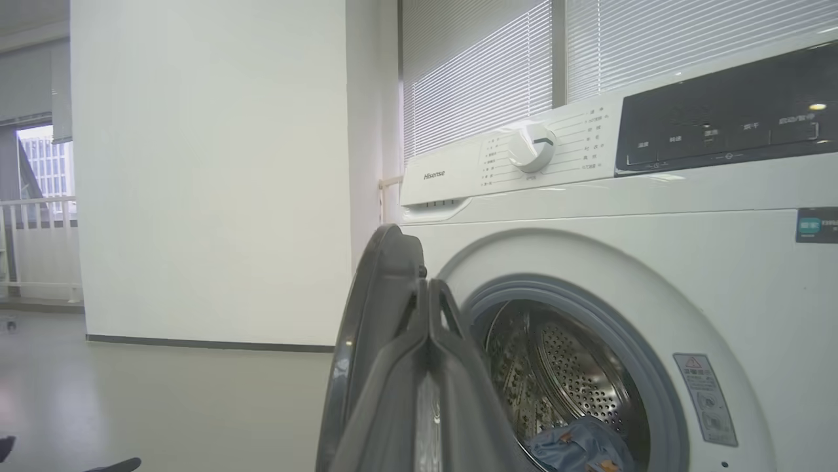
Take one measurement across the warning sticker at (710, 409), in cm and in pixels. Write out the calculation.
Physical size ≈ 7.7 cm
Endpoints: (690, 354), (723, 443)
Apparent size = √((723 - 690)² + (443 - 354)²) = 95 px
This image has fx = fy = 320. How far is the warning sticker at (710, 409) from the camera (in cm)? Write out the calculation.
Distance = focal length · physical size / apparent size = 320 · 7.7 / 95 = 25.9 cm
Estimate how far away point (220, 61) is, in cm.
184.2
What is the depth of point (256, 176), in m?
1.855
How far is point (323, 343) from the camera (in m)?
1.859
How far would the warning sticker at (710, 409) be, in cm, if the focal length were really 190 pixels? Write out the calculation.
Distance = focal length · physical size / apparent size = 190 · 7.7 / 95 = 15.4 cm
